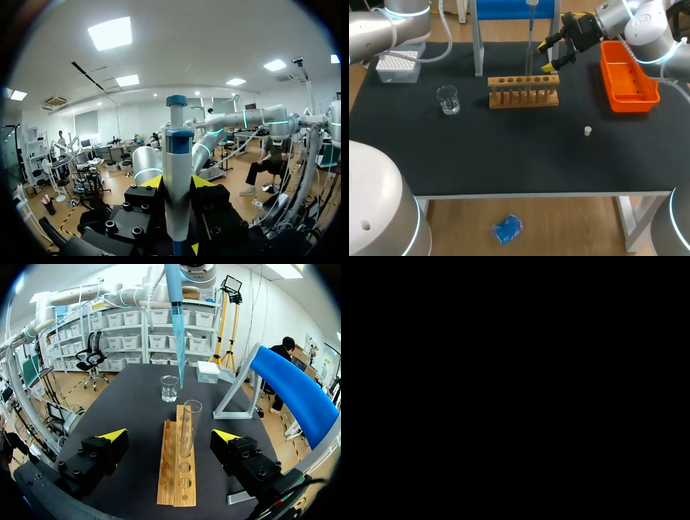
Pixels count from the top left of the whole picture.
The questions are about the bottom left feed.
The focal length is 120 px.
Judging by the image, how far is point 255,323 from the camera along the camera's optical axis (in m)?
1.658

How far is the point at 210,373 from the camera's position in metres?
0.536

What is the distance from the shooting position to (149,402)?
0.436m

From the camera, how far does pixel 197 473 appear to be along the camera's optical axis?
228 millimetres

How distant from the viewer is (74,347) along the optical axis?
185.7 centimetres

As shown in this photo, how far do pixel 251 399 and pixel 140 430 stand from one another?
6.666 ft

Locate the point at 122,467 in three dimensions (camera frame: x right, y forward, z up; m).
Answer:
(-0.118, 0.229, -0.190)

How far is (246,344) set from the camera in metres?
1.931

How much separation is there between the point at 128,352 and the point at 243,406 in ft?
7.565

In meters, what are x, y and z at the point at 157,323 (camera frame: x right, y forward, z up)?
(-0.205, 1.574, 1.046)

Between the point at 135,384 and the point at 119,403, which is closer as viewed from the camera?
the point at 119,403

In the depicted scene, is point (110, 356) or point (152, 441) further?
point (110, 356)

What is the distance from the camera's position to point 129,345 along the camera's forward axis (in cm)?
175.7

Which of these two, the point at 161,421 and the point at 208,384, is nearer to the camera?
the point at 161,421

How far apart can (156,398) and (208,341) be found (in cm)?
200.7

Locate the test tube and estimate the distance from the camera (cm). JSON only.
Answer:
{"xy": [187, 426], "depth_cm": 13.9}

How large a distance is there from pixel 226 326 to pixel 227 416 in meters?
2.154

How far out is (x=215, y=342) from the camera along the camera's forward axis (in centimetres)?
190.7
